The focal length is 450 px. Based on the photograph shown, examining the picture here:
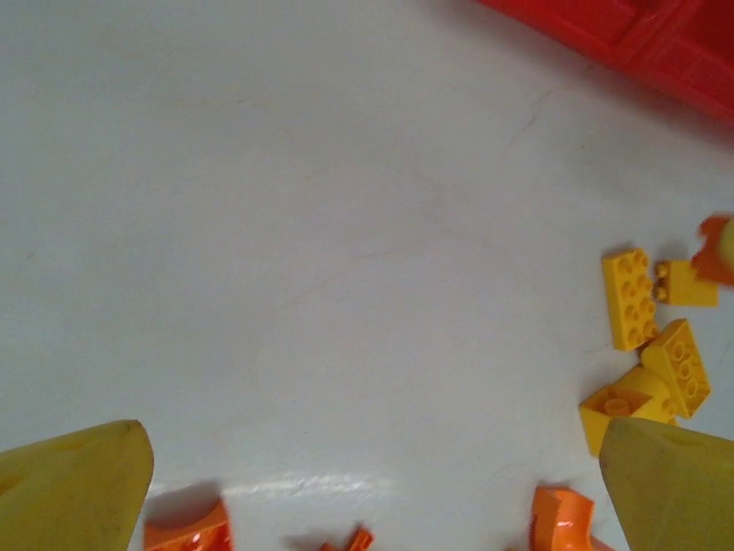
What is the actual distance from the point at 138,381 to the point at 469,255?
17.0 cm

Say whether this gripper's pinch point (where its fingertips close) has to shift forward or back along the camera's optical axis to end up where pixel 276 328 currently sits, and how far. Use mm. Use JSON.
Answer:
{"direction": "forward", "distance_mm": 107}

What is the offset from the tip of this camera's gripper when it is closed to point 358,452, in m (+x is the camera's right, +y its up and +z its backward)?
(-0.006, -0.052, -0.127)

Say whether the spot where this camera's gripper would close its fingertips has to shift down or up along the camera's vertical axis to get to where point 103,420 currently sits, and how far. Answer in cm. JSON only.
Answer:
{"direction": "down", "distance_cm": 2.1}

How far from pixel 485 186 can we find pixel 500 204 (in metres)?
0.014

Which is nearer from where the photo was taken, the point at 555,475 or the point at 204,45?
the point at 204,45

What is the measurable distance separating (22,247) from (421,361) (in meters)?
0.177

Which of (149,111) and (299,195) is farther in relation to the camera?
(299,195)

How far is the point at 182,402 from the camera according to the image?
185 millimetres

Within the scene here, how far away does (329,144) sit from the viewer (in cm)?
20.8

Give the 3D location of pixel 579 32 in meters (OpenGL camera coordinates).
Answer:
(0.110, 0.125, -0.231)

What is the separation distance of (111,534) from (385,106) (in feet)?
0.648

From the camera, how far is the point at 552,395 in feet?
0.911

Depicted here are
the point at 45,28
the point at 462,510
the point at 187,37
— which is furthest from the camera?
the point at 462,510

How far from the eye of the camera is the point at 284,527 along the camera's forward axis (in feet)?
0.676

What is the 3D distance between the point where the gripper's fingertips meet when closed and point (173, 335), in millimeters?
120

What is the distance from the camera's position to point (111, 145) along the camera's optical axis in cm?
17.0

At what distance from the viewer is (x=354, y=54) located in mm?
212

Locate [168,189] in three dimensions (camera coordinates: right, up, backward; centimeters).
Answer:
(-8.0, 3.4, -17.9)

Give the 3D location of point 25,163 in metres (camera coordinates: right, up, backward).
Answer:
(-0.122, 0.040, -0.159)

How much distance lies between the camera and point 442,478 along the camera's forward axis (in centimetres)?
24.4

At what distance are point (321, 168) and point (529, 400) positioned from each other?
0.597 feet

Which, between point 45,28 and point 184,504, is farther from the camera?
point 184,504

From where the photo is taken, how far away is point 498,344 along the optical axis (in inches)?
10.11

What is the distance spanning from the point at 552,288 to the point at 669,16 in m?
0.154

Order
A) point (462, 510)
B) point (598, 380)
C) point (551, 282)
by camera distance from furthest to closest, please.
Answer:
point (598, 380), point (551, 282), point (462, 510)

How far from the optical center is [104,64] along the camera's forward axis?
168 millimetres
